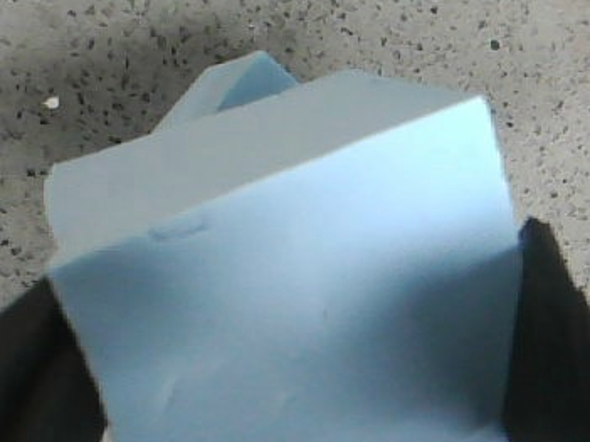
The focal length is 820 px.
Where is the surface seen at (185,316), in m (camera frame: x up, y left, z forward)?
(-0.011, 0.013, 0.100)

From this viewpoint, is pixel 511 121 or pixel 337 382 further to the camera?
pixel 511 121

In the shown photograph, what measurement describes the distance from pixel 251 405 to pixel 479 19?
17.5 cm

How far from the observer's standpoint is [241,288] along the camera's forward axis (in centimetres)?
10.1

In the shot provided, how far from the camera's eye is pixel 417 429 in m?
0.116

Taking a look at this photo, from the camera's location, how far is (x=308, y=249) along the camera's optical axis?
10.2 centimetres

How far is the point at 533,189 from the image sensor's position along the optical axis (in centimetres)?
25.9

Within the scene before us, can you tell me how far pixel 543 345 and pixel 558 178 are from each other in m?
0.167

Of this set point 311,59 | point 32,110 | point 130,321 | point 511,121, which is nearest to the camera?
point 130,321

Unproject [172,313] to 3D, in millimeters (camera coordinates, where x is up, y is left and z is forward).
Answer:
(-11, 14, 100)

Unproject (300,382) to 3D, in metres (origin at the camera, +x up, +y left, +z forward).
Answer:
(-0.021, -0.001, 0.108)

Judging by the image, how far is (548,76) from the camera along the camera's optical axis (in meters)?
0.256

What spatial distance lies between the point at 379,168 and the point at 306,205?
0.034ft

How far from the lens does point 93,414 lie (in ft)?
0.364

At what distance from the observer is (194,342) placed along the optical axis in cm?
10.2

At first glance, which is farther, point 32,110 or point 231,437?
point 32,110

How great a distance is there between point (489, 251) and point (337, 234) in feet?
0.075

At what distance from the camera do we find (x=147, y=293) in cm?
9.8

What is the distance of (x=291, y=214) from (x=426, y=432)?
0.039 metres

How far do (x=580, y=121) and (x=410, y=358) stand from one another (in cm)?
17.5

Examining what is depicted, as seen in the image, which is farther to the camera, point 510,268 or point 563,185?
point 563,185

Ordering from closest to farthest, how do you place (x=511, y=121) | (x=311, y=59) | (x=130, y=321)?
(x=130, y=321) → (x=311, y=59) → (x=511, y=121)

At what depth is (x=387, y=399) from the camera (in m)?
0.113
